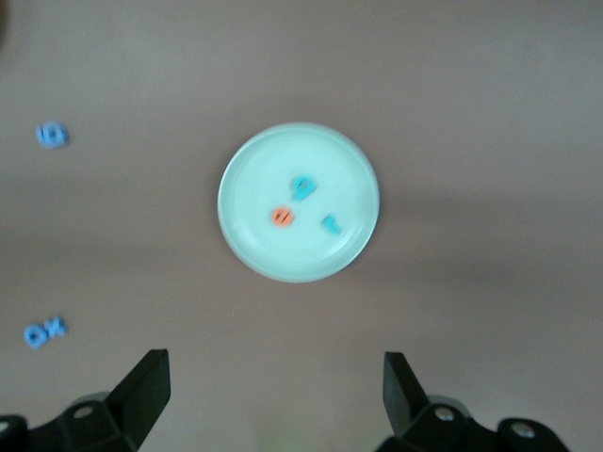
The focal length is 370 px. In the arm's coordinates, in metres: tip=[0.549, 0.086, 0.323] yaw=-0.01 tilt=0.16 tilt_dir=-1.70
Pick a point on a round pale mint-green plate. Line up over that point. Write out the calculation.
Round pale mint-green plate: pixel (304, 169)
Spot straight below the gripper: (297, 205)
Offset right in the image: about 0.010 m
Offset up in the image: about 0.047 m
Image right, in the arm's axes = (cos(yaw), sin(yaw)) = (cos(-0.01), sin(-0.01)) = (1.000, -0.010)
Image up, in the arm's axes = (-sin(yaw), cos(yaw)) = (0.010, 1.000)
Move = offset right * image right + offset up * image up = 0.010 * (1.000, -0.010) + 0.047 * (0.010, 1.000) = (0.010, 0.047) m
Goal = tip + move = (0.549, 0.086) + (0.010, 0.047) = (0.559, 0.133) m
Length of the move = sqrt(0.010^2 + 0.047^2) = 0.048 m
Lined up before the move (within 0.02 m)? 0.048 >= 0.02, so no
